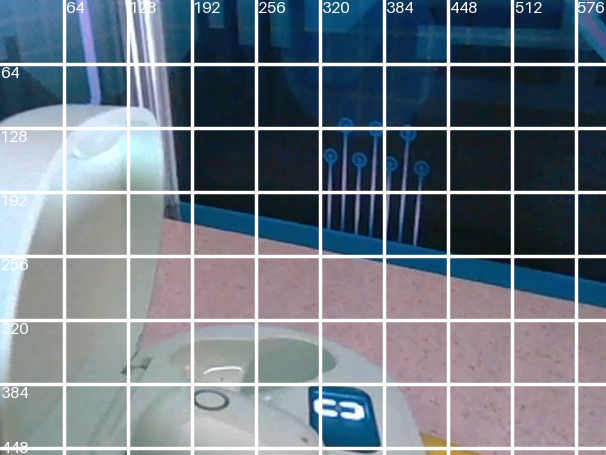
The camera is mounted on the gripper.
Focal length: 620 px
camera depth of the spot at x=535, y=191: 0.662 metres
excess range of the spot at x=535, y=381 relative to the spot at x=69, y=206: 0.438 metres
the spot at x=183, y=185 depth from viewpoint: 0.870 metres
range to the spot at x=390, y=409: 0.078 metres
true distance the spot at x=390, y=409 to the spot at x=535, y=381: 0.478 metres
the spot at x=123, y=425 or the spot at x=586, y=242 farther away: the spot at x=586, y=242
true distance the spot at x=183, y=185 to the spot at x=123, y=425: 0.820 metres
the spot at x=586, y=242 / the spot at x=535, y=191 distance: 0.073 metres
